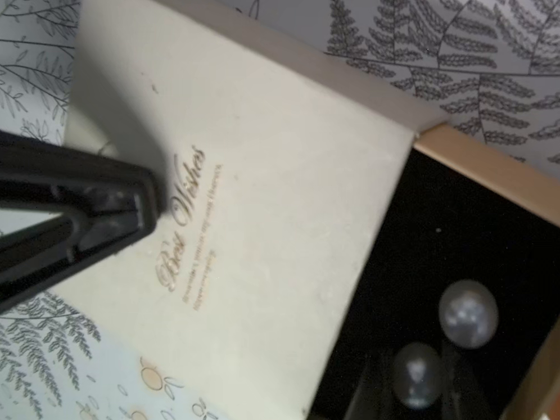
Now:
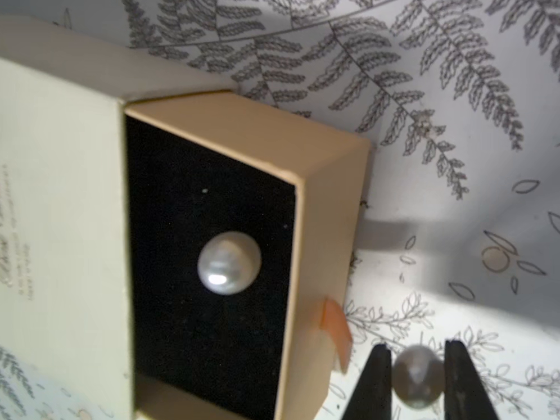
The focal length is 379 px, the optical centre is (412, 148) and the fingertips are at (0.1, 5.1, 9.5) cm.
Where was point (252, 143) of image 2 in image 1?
[547, 201]
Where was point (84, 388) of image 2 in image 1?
[242, 416]
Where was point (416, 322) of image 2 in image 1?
out of view
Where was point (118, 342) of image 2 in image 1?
[305, 376]
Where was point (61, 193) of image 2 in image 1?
[289, 209]
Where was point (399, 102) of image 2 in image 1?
out of view
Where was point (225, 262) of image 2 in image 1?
[472, 315]
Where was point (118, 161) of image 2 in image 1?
[385, 192]
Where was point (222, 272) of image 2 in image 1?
[467, 325]
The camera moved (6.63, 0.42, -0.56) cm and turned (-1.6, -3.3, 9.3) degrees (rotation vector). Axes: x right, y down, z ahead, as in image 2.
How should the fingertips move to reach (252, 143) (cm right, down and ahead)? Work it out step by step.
In image 1: (547, 201)
Lens distortion: small
Without the rotation = (547, 201) rotated by (1.6, 3.3, -9.3) degrees = (578, 167)
Parallax in x = 578 - 252 = 326 px
Pixels from centre = 578 - 412 = 166 px
Depth = (focal length * move right - pixels from centre * move ahead) / parallax = (379 * 6.63 - 166 * (-0.56)) / 326 = (2512.77 - (-92.96)) / 326 = 2605.73 / 326 = 8.0 cm
Right of the camera = (x - centre x) * depth / focal length = (252 - 412) * 8.0 / 379 = -3.4 cm
Down from the camera = (y - centre y) * depth / focal length = (143 - 148) * 8.0 / 379 = -0.1 cm
Offset = (right, down, depth) - fingertips = (-3.4, -0.1, 8.0) - (0.1, 5.1, 9.5) = (-3.5, -5.2, -1.5) cm
Between the fingers? no
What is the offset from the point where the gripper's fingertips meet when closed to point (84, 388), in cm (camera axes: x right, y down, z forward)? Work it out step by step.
In image 1: (242, 416)
Lens distortion: small
Without the rotation = (242, 416) rotated by (1.6, 3.3, -9.3) degrees = (313, 416)
Parallax in x = 313 - 84 = 229 px
Pixels from centre = 313 - 412 = -99 px
Depth = (focal length * move right - pixels from centre * move ahead) / parallax = (379 * 6.63 - (-99) * (-0.56)) / 229 = (2512.77 - 55.44) / 229 = 2457.33 / 229 = 10.7 cm
Right of the camera ~ -9.3 cm
Down from the camera ~ 6.3 cm
Offset = (right, down, depth) - fingertips = (-9.3, 6.3, 10.7) - (0.1, 5.1, 9.5) = (-9.4, 1.2, 1.2) cm
Between the fingers? no
